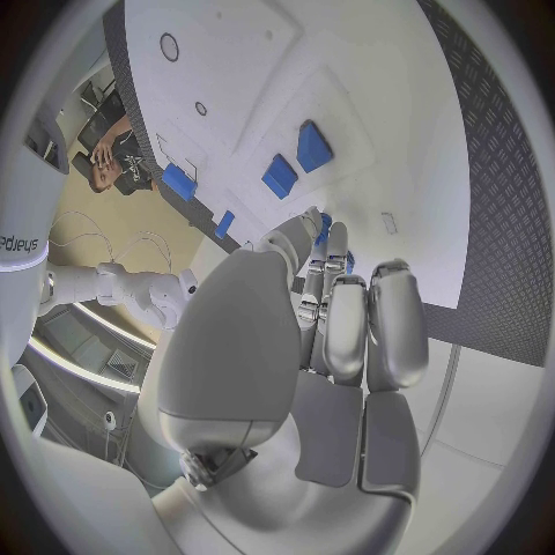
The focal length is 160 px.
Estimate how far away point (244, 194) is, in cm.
18.8
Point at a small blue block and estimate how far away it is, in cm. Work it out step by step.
Pixel: (280, 176)
Edge pixels: (270, 166), (290, 188)
Size in pixels = √((290 - 270)² + (188 - 166)²) = 30 px
Physical size ≈ 2.0 cm
Distance from the camera = focal length · physical size / size in pixels = 160 · 2.0 / 30 = 10.7 cm
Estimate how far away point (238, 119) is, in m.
0.09
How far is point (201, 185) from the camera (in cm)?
23.3
